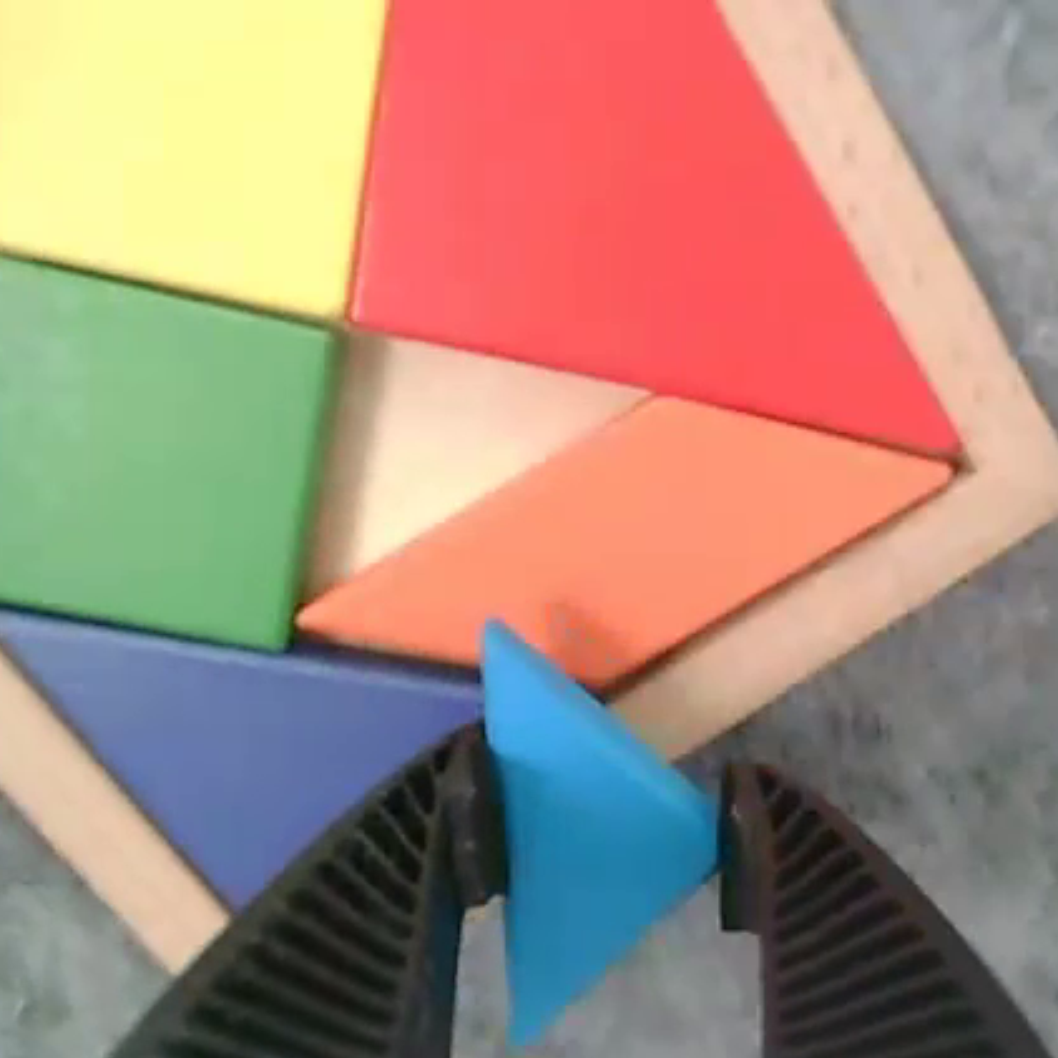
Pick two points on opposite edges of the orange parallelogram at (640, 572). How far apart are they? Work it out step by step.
Actual size ≈ 2.6 cm
Edges: (565, 445), (682, 641)
Apparent size = √((682 − 565)² + (641 − 445)²) = 228 px
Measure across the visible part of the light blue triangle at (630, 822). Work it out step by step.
Actual size ≈ 2.3 cm
Edges: (505, 833), (715, 816)
Apparent size = √((715 − 505)² + (833 − 816)²) = 211 px
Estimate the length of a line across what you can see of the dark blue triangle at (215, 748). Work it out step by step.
Actual size ≈ 2.7 cm
Edges: (200, 874), (228, 650)
Apparent size = √((228 − 200)² + (874 − 650)²) = 226 px
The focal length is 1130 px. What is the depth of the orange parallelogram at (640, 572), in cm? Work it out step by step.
Depth = focal length × actual size / apparent size = 1130 × 2.6 / 228 = 12.9 cm
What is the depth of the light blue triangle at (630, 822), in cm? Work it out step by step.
Depth = focal length × actual size / apparent size = 1130 × 2.3 / 211 = 12.3 cm
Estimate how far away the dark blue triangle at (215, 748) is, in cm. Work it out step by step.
Depth = focal length × actual size / apparent size = 1130 × 2.7 / 226 = 13.5 cm
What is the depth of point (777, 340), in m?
0.122
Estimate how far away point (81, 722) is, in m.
0.126
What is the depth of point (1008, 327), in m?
0.133
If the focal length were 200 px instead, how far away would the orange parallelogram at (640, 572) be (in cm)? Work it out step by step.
Depth = focal length × actual size / apparent size = 200 × 2.6 / 228 = 2.3 cm
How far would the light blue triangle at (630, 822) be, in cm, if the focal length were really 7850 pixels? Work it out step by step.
Depth = focal length × actual size / apparent size = 7850 × 2.3 / 211 = 85.6 cm
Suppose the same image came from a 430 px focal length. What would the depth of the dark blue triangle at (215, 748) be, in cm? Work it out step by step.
Depth = focal length × actual size / apparent size = 430 × 2.7 / 226 = 5.1 cm
